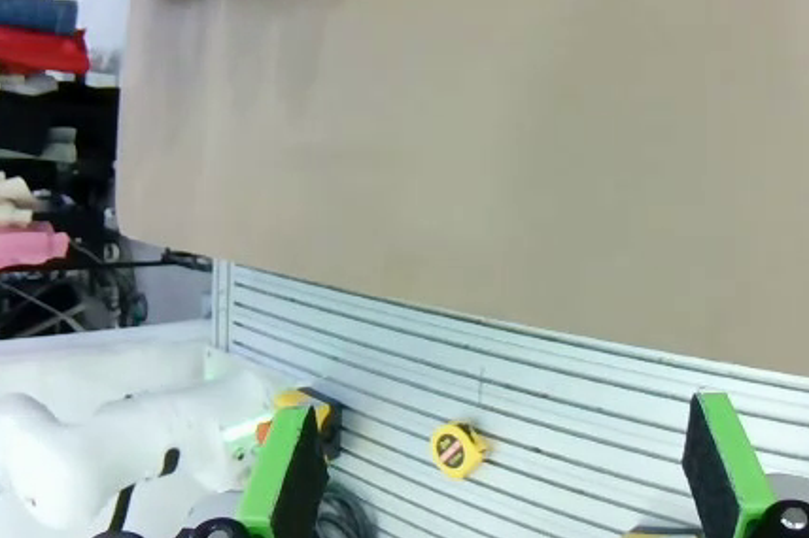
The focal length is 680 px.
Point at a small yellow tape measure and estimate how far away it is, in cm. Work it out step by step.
Pixel: (458, 450)
Opposite edges: (437, 429), (475, 466)
Apparent span = sqrt((475 - 437)**2 + (466 - 429)**2) = 53 px
Real span ~ 5.8 cm
Distance from the camera = focal length * real span / apparent span = 680 * 5.8 / 53 = 74.4 cm
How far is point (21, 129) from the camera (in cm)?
145.8
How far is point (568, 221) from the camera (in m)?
0.50
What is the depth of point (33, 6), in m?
1.43
